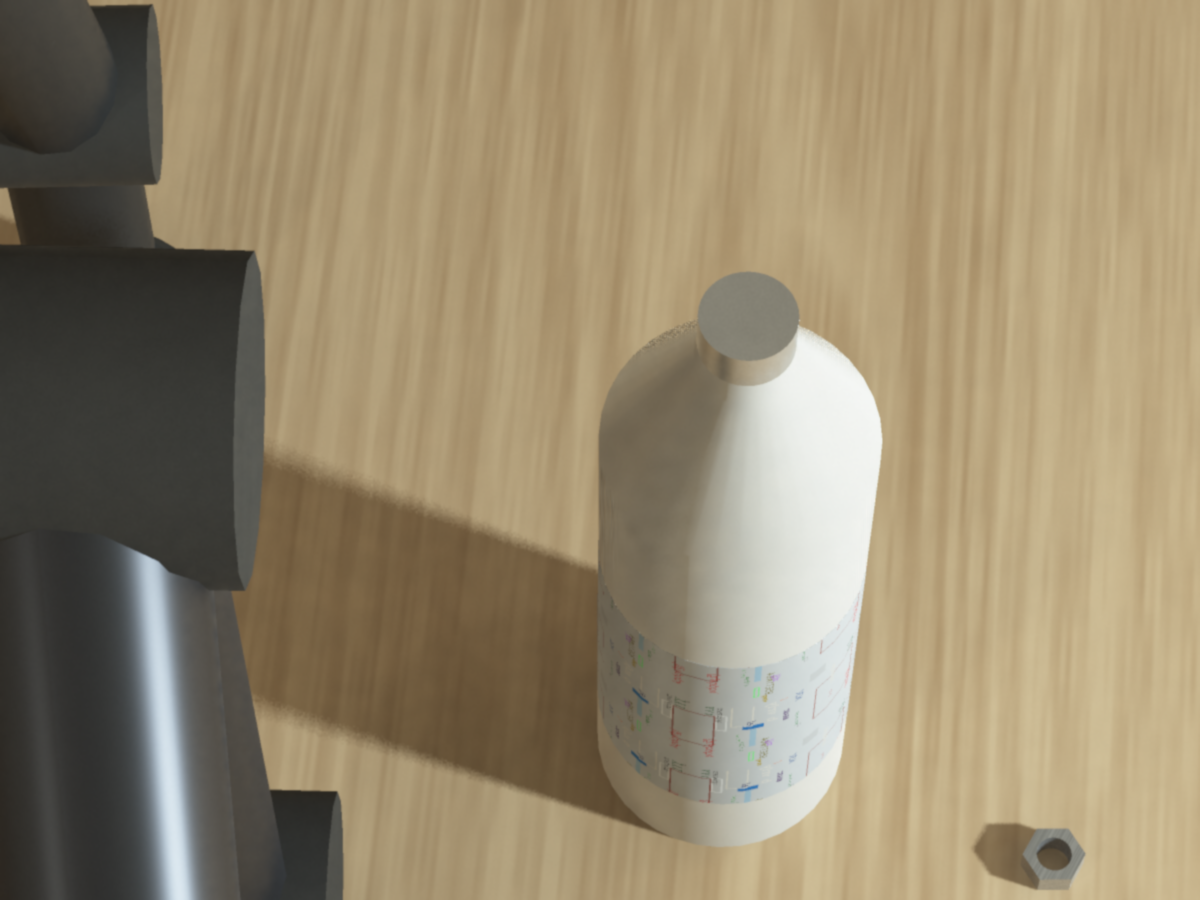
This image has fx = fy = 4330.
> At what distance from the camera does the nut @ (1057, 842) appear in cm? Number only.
153
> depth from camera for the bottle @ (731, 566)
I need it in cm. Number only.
133
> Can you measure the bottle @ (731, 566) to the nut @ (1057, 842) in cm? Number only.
26
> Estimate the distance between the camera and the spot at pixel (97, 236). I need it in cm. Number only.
149
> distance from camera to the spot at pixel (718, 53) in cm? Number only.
168
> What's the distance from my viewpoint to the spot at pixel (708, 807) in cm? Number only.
150
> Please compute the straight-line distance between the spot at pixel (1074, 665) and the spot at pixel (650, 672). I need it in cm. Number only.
21
